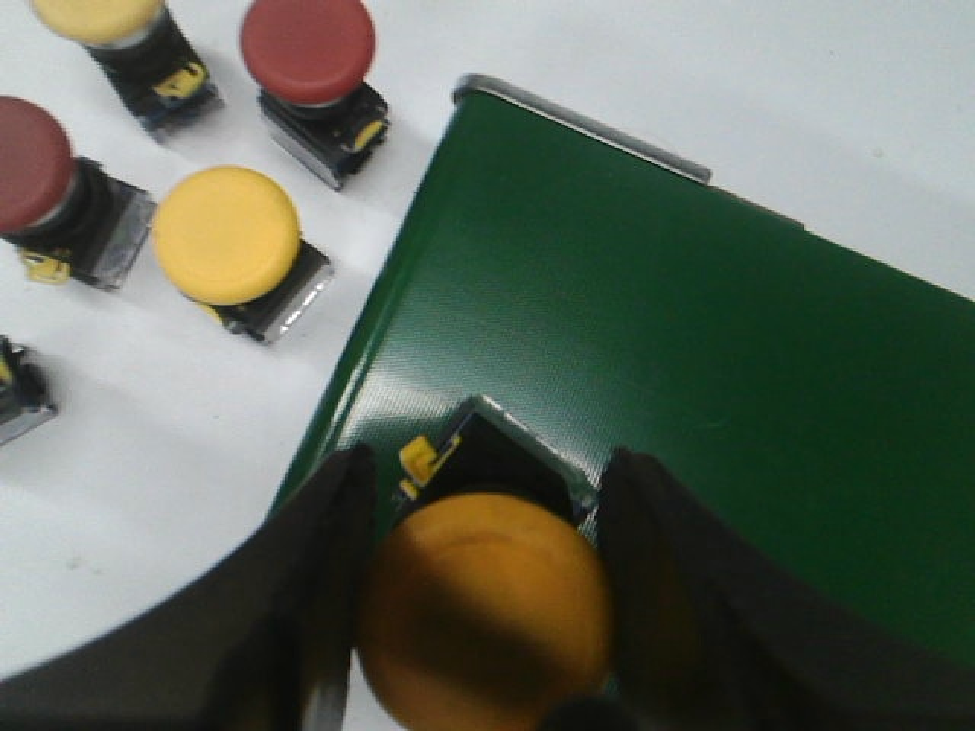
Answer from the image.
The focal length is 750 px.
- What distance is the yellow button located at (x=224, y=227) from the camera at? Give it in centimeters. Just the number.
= 20.2
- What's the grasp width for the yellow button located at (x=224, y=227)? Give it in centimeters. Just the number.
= 3.8
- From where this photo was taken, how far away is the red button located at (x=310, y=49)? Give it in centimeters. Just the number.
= 21.3
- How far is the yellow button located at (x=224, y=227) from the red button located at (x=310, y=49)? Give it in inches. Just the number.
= 2.2
